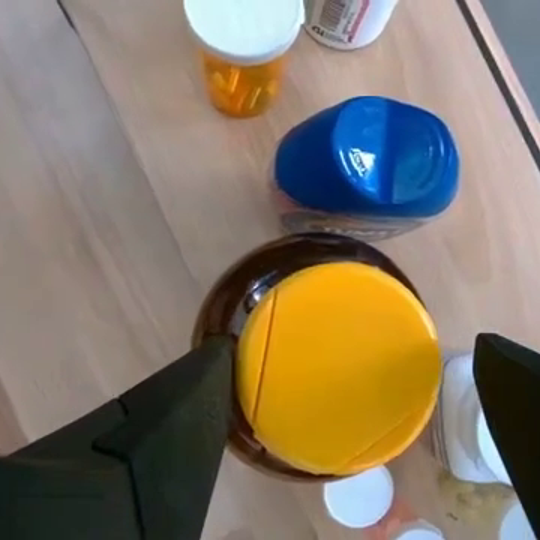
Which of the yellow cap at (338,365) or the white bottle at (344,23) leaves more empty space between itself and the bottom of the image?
the white bottle

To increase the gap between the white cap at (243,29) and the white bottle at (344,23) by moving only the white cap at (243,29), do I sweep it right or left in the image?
left

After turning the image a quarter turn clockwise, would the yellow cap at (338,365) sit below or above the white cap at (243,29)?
below

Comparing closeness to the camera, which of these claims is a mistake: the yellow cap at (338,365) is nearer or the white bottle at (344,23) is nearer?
the white bottle is nearer

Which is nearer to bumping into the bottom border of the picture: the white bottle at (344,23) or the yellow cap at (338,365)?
the yellow cap

